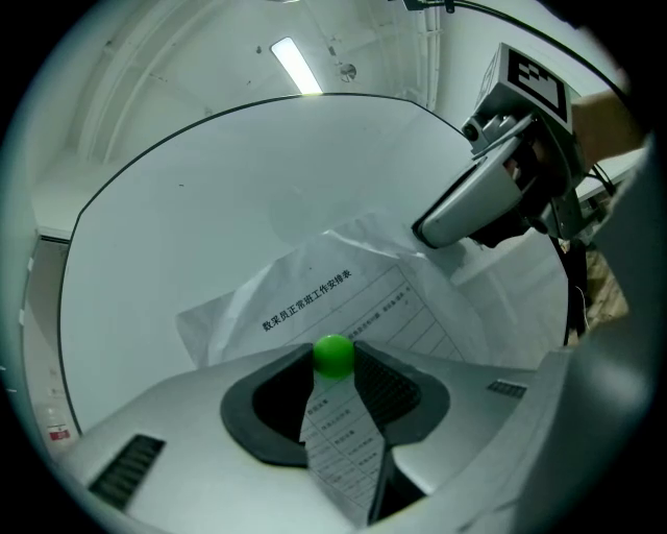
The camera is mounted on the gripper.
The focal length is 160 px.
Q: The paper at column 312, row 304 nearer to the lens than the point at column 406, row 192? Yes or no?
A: Yes
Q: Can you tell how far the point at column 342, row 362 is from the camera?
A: ~11.1 centimetres
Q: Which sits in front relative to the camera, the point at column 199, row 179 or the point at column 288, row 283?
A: The point at column 288, row 283
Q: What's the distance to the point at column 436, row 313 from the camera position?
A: ~12.0 centimetres
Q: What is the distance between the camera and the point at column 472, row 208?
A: ~7.9 centimetres
